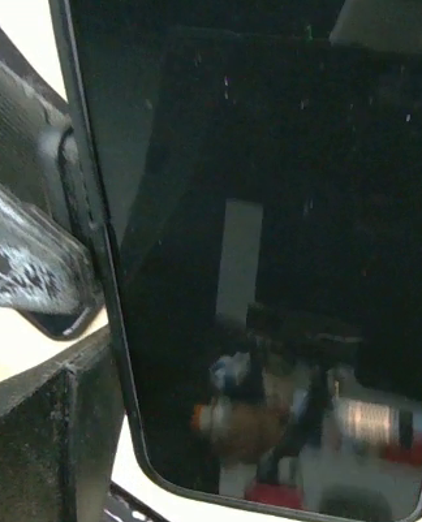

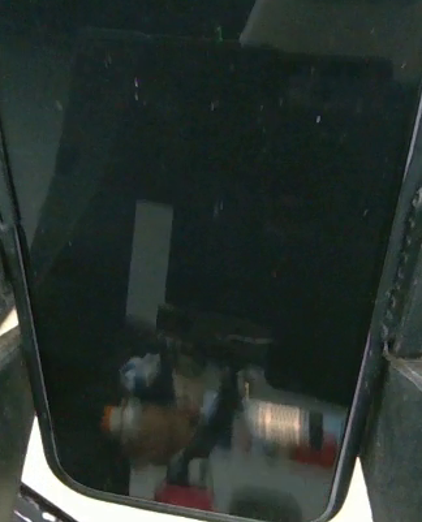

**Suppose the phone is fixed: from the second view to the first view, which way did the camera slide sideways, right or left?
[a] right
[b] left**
b

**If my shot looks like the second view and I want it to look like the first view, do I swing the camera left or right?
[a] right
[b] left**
b

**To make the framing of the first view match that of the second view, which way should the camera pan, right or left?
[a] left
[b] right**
b

